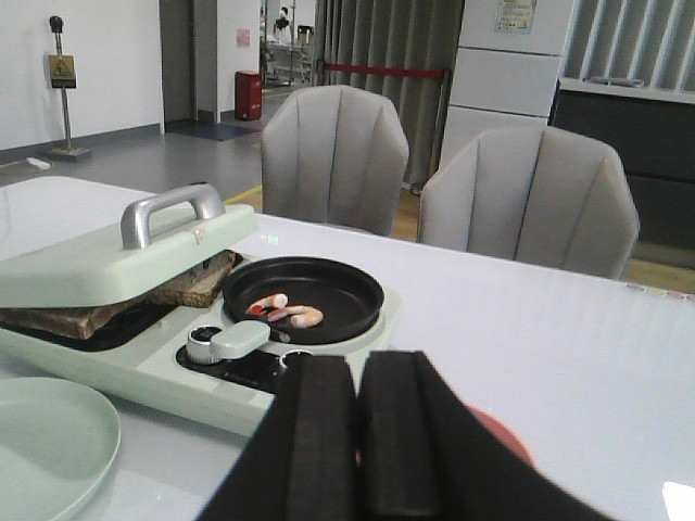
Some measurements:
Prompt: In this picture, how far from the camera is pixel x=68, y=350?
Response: 45.0 cm

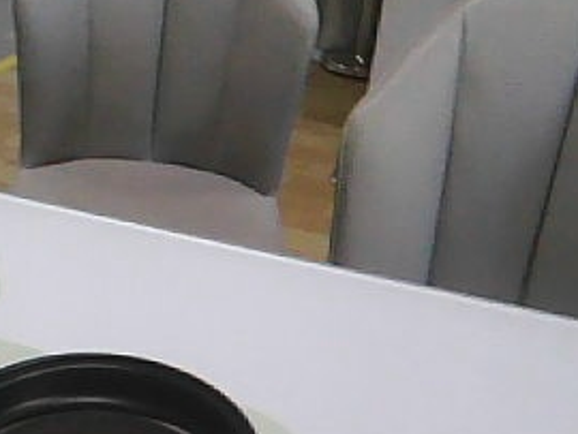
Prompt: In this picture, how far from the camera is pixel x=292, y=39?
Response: 165.8 cm

